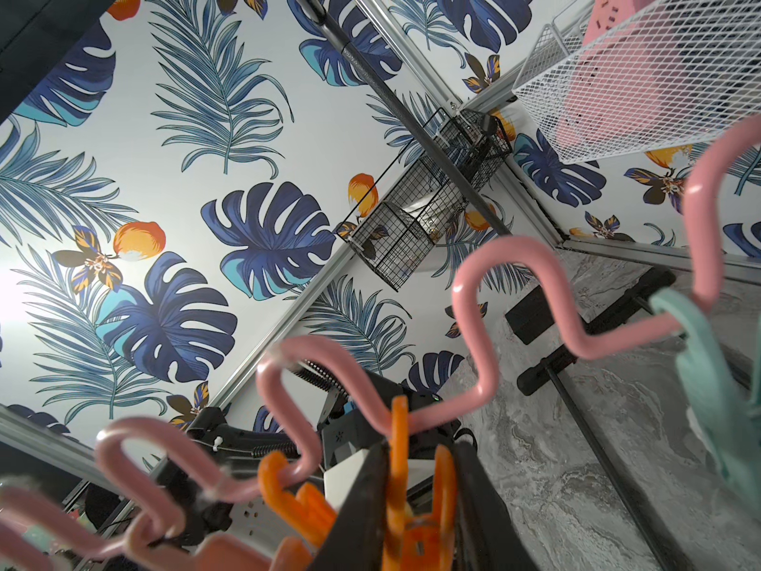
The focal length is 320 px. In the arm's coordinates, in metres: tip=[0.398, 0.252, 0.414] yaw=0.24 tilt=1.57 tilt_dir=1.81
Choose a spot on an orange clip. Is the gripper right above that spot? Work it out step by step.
Orange clip: pixel (441, 498)
Spot straight below the gripper: (436, 470)
Offset right in the picture ≈ -0.001 m
Offset up in the picture ≈ -0.007 m
Picture right, in the arm's axes = (cos(yaw), sin(yaw)) = (cos(0.24), sin(0.24)) = (0.971, 0.238)
Picture up, in the arm's axes = (-sin(yaw), cos(yaw)) = (-0.238, 0.971)
Move = offset right * picture right + offset up * picture up = -0.001 * (0.971, 0.238) + (-0.007) * (-0.238, 0.971) = (0.001, -0.007) m
New position = tip + move = (0.398, 0.252) + (0.001, -0.007) = (0.399, 0.245) m
Length of the move = sqrt(0.001^2 + (-0.007)^2) = 0.007 m
Lined up (within 0.02 m)? 0.007 < 0.02, so yes
